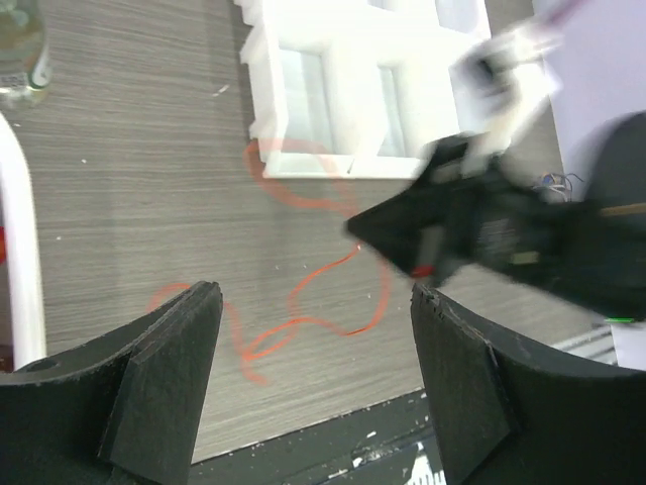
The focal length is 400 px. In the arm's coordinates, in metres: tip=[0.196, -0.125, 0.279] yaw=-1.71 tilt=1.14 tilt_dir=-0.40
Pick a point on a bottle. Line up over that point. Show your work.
Bottle: at (25, 68)
Going straight down, the gripper lands at: (179, 312)
Offset right in the image ≈ -0.133 m
Offset up in the image ≈ 0.170 m
Image right, in the arm's axes = (cos(yaw), sin(yaw)) = (cos(-1.71), sin(-1.71)) = (-0.139, -0.990)
Image up, in the arm's axes = (-sin(yaw), cos(yaw)) = (0.990, -0.139)
Move = offset right × image right + offset up × image up = -0.133 × (-0.139, -0.990) + 0.170 × (0.990, -0.139) = (0.187, 0.108) m
New position = tip + move = (0.196, -0.125) + (0.187, 0.108) = (0.383, -0.017) m
Distance to move = √(0.187² + 0.108²) = 0.216 m
Lined up already (within 0.02 m)? 0.216 ≥ 0.02, so no
